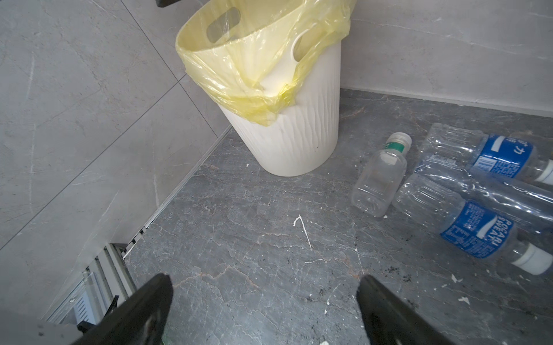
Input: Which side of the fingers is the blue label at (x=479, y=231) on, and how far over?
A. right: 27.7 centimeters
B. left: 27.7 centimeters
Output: A. right: 27.7 centimeters
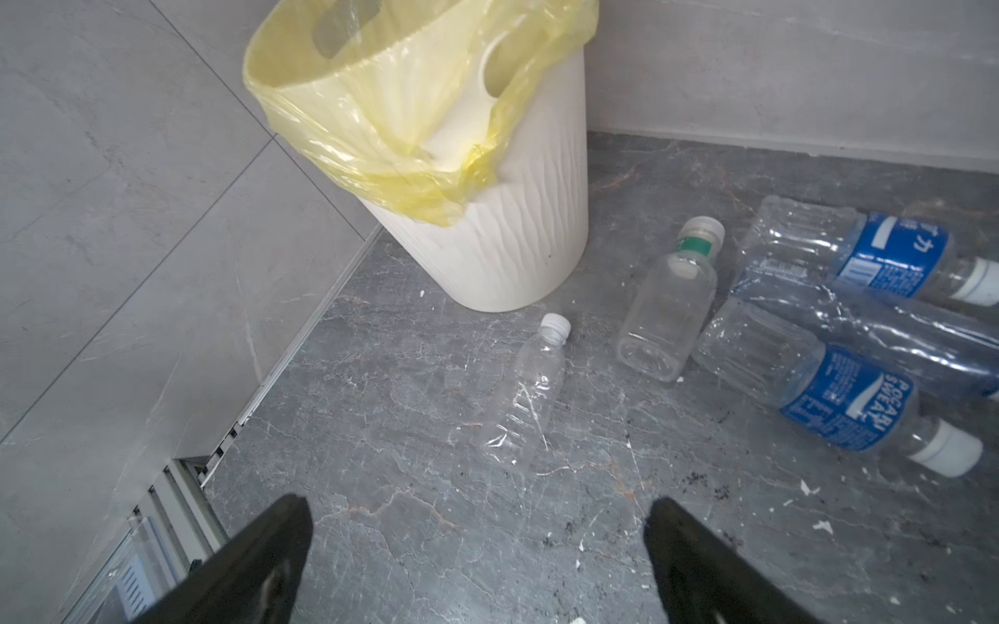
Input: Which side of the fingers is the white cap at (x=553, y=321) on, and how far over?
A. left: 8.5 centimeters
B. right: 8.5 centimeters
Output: B. right: 8.5 centimeters
